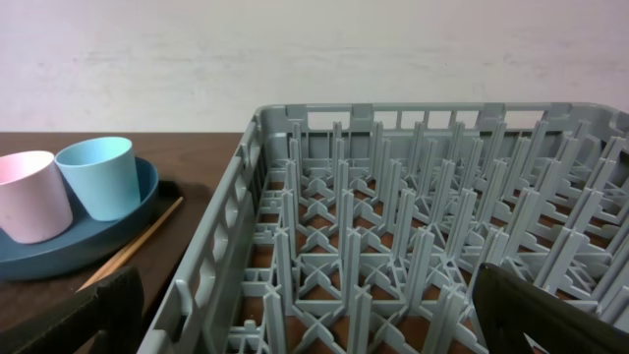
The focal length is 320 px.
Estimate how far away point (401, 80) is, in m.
0.558
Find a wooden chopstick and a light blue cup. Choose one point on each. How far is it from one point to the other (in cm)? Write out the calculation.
Wooden chopstick: at (128, 251), depth ≈ 33.1 cm
Light blue cup: at (108, 180), depth ≈ 34.2 cm
Offset in the image plane ≈ 7.9 cm
Depth offset = 34.2 − 33.1 = 1.1 cm
Distance = √(offset in the image plane² + depth offset²) = √(7.9² + 1.1²) = 8.0 cm
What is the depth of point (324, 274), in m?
0.303
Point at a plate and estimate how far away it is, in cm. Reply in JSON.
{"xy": [90, 240], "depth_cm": 29.0}
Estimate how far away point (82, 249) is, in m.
0.286
